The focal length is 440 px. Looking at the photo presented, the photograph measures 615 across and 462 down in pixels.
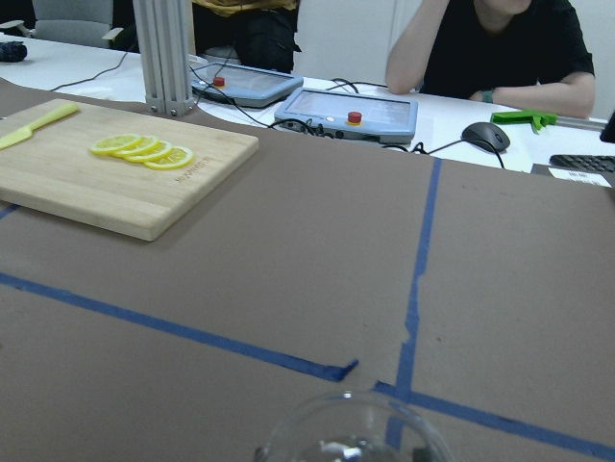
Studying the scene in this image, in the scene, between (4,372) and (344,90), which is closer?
(4,372)

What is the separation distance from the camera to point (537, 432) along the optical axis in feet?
0.884

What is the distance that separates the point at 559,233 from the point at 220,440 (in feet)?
1.300

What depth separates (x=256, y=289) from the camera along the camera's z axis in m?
0.362

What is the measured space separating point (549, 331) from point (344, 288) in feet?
0.529

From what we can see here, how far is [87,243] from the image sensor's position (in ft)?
1.312

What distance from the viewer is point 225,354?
0.304 meters

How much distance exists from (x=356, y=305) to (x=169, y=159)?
0.933 ft

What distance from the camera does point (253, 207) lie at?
46.9 centimetres

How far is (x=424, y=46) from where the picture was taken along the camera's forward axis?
1.138 m

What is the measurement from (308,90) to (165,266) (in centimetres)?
80.1

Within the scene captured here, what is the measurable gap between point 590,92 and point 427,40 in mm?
423

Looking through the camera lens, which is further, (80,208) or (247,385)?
(80,208)

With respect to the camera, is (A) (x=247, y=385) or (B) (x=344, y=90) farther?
(B) (x=344, y=90)

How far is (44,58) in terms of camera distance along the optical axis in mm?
1303

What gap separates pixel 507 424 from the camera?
0.273 meters

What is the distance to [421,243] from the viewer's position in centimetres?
43.3

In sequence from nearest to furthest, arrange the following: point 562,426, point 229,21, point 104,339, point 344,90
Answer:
point 562,426
point 104,339
point 344,90
point 229,21

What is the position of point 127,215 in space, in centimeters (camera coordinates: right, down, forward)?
(-16.7, -1.3, 41.0)

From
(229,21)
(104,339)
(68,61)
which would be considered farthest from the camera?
(229,21)

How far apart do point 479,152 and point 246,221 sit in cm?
62.6

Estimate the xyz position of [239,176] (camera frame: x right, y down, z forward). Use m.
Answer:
(-0.081, -0.062, 0.526)

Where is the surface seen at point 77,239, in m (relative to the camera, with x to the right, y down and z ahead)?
(-0.210, 0.009, 0.404)
